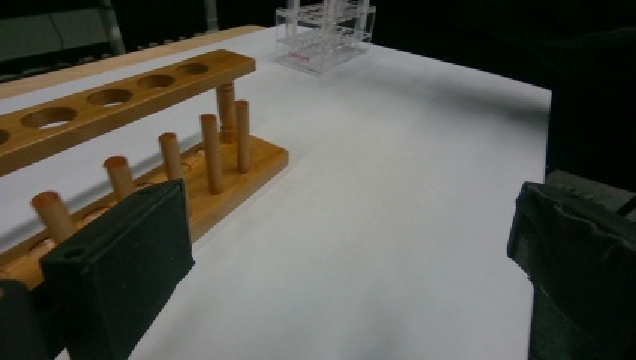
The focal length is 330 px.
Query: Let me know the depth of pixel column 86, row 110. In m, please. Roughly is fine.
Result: 0.17 m
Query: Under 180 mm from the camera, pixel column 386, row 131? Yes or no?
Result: No
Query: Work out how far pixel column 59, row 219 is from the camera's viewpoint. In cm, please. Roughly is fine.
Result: 14 cm
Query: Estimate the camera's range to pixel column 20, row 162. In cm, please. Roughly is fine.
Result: 14 cm
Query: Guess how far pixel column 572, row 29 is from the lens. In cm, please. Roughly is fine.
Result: 35 cm
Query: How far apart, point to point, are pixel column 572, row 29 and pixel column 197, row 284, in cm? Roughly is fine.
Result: 44 cm
